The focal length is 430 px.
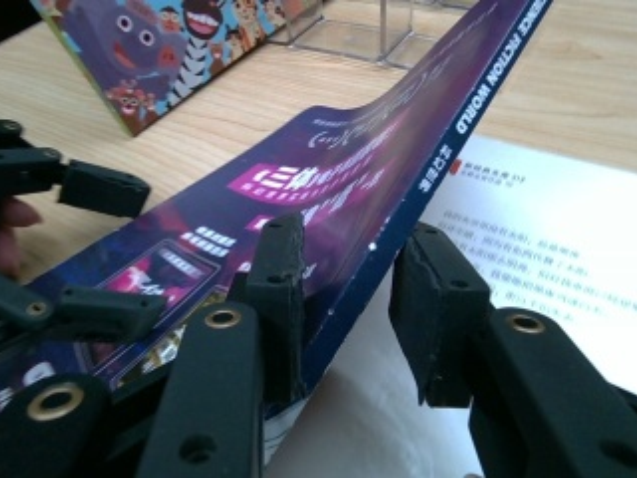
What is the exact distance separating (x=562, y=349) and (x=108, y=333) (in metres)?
0.152

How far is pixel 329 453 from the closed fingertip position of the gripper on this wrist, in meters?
0.054

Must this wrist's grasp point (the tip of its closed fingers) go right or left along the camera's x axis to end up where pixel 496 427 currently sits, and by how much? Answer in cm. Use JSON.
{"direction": "right", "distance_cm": 2.0}

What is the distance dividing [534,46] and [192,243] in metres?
0.272

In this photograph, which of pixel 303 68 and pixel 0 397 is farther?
pixel 303 68

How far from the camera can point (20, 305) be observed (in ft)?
0.446

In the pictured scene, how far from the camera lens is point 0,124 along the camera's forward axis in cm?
19.4

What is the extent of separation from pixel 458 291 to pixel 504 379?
0.016m

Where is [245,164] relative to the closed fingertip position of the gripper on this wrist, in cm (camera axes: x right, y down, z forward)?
(-5.0, -5.0, 13.9)

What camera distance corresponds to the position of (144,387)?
0.215 ft

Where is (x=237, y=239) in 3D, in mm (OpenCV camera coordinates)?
(-38, 0, 202)

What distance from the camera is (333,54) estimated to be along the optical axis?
1.083 feet

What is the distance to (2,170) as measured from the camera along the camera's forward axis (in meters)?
0.178

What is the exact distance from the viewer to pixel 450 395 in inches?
3.24

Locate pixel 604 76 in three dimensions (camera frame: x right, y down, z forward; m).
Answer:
(0.182, -0.103, 0.275)

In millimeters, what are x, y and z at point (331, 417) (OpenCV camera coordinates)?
(4, 52, 126)

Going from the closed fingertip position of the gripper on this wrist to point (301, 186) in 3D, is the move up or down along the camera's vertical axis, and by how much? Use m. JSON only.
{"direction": "up", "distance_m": 0.033}

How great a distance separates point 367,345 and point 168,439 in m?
0.093

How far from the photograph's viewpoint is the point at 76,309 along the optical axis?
150mm

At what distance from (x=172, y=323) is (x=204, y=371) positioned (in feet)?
0.412

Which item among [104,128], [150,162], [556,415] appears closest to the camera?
[556,415]

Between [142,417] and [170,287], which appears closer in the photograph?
[142,417]

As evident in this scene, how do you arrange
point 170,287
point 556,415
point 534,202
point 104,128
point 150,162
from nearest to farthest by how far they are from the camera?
point 556,415
point 534,202
point 170,287
point 150,162
point 104,128

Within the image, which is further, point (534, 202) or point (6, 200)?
point (6, 200)

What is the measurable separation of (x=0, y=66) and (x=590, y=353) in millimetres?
495

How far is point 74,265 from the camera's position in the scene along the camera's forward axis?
217 millimetres

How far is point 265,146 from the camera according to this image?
0.259m
